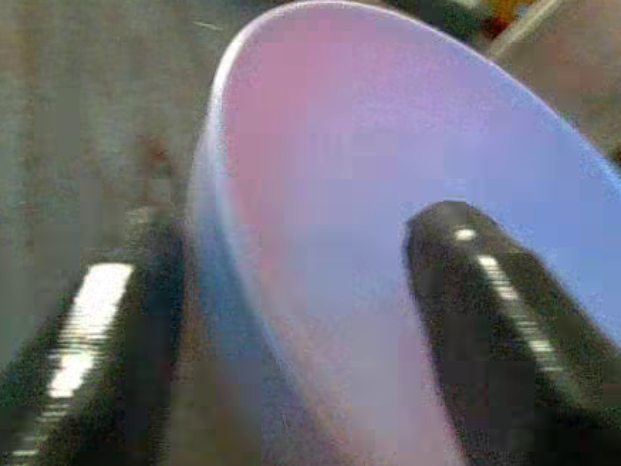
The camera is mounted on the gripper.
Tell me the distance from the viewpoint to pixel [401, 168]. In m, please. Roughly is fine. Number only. 0.19
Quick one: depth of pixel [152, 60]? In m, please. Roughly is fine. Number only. 0.19
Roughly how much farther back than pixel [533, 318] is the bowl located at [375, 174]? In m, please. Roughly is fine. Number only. 0.12
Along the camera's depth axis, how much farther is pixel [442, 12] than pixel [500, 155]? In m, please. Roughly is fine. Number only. 0.13
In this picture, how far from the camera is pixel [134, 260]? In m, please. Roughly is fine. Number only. 0.08
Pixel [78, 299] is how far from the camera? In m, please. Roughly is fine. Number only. 0.07
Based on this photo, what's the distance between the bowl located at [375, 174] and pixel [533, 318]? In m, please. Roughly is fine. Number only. 0.12
